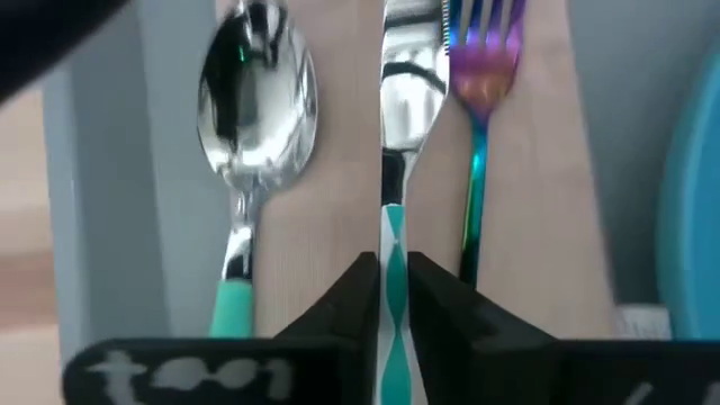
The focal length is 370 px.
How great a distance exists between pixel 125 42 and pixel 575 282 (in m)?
0.165

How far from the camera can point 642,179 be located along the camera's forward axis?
117 millimetres

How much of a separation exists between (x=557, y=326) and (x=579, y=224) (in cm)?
3.3

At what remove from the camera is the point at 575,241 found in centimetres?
11.3

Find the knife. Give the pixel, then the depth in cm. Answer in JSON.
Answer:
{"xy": [396, 147], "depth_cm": 11.3}

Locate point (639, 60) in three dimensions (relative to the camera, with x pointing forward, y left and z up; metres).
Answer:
(0.122, -0.094, 0.050)

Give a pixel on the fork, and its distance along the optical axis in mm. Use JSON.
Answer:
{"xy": [483, 79], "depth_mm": 114}

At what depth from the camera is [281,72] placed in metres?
0.116

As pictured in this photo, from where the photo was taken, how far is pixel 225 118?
0.117 m

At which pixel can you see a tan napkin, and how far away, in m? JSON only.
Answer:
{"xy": [327, 147], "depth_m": 0.119}

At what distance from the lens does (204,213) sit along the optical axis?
0.122 metres

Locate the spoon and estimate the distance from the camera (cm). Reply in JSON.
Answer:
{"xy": [253, 107], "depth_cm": 11.6}

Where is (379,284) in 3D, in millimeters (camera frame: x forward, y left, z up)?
(94, -4, -20)

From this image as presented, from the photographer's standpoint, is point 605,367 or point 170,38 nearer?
point 605,367

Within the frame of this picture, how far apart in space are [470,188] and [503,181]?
12 millimetres

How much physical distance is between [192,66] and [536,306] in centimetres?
13.7

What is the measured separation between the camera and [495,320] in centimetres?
6.6

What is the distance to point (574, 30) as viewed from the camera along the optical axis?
12.4cm

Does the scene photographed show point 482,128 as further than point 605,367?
Yes

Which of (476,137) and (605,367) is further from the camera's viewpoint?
(476,137)

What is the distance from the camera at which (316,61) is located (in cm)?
12.2
